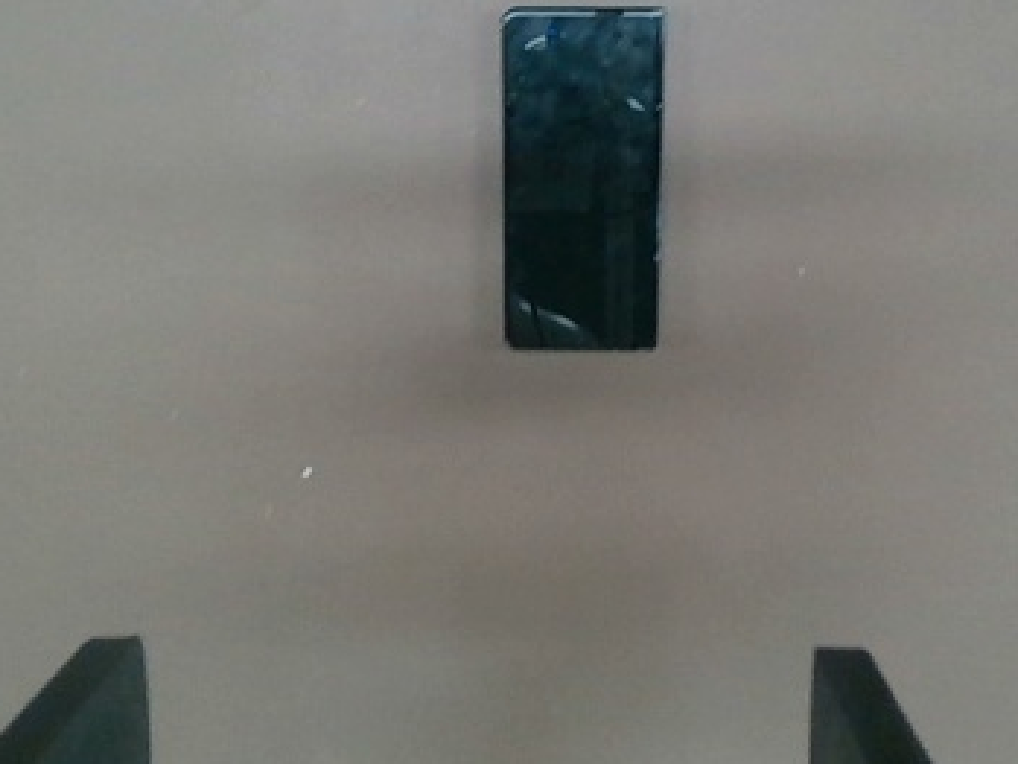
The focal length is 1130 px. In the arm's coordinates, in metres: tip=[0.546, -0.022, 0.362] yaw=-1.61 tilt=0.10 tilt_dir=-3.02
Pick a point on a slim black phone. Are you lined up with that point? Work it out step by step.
Slim black phone: pixel (579, 65)
Going straight down, the gripper lands at: (519, 223)
Error right in the image ≈ 0.027 m
Error up in the image ≈ 0.070 m
Image right, in the arm's axes = (cos(yaw), sin(yaw)) = (cos(-1.61), sin(-1.61)) = (-0.039, -0.999)
Image up, in the arm's axes = (-sin(yaw), cos(yaw)) = (0.999, -0.039)
Move = error right * image right + error up * image up = 0.027 * (-0.039, -0.999) + 0.070 * (0.999, -0.039) = (0.069, -0.030) m
Goal = tip + move = (0.546, -0.022) + (0.069, -0.030) = (0.615, -0.052) m
Length of the move = sqrt(0.069^2 + (-0.030)^2) = 0.075 m
Lined up (within 0.02 m)? 0.075 >= 0.02, so no
